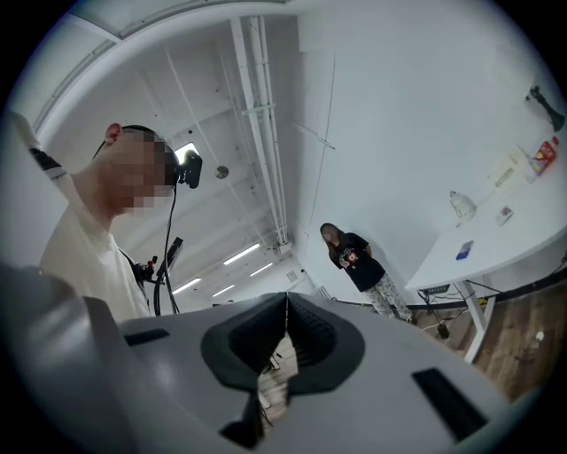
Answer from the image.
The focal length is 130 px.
I wonder if point (x=363, y=297) is further away from the camera than point (x=352, y=213). Yep
Between point (x=335, y=236) and point (x=210, y=185), what's the distance? 272 cm
Need to know the nearer one: point (x=335, y=236) or point (x=259, y=282). Point (x=335, y=236)
What's the z-distance of point (x=266, y=281) from the camera? 573 cm
Could you tell me how far apart point (x=298, y=287) and point (x=259, y=282) really are? 176 cm
What is the distance between the camera and point (x=210, y=185)? 265 cm
